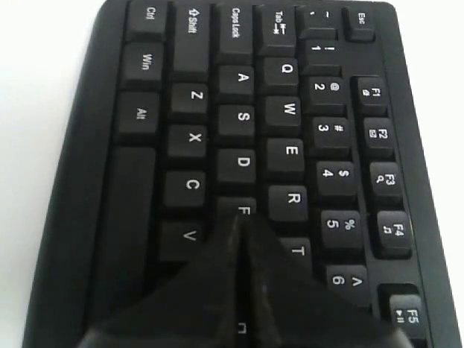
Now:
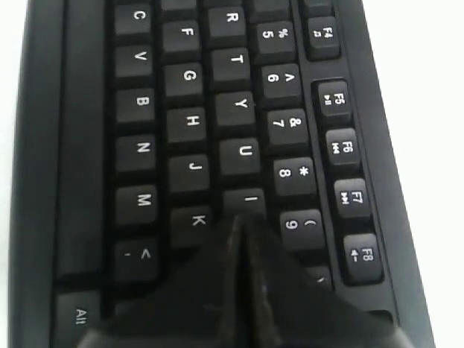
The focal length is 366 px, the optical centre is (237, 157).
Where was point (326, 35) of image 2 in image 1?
[396, 232]
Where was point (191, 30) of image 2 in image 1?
[247, 208]
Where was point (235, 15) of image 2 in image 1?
[297, 195]
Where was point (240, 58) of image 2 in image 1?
[301, 250]
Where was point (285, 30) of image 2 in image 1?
[351, 220]
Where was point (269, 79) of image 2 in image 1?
[334, 281]
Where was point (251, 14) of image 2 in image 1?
[313, 196]
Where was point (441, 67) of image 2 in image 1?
out of view
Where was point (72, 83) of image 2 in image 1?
[108, 260]
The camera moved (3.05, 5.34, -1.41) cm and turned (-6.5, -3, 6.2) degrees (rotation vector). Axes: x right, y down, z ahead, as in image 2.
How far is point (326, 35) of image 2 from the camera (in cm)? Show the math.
Same point in image 1: (396, 232)
Lens distortion: small
Without the rotation = (396, 232) rotated by (6.5, 3, -6.2) degrees = (422, 172)
Disparity in y = 172 - 35 = 137 px
Pixels from centre = 172 - 157 = 15 px
Depth = (focal length * move down - pixels from centre * move ahead) / disparity = (366 * 5.34 - 15 * (-1.41)) / 137 = (1954.44 - (-21.15)) / 137 = 1975.59 / 137 = 14.4 cm
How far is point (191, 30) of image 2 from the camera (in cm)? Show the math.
Same point in image 1: (247, 208)
Lens distortion: small
Without the rotation = (247, 208) rotated by (6.5, 3, -6.2) degrees = (269, 164)
Disparity in y = 164 - 30 = 134 px
Pixels from centre = 164 - 157 = 7 px
Depth = (focal length * move down - pixels from centre * move ahead) / disparity = (366 * 5.34 - 7 * (-1.41)) / 134 = (1954.44 - (-9.87)) / 134 = 1964.31 / 134 = 14.7 cm
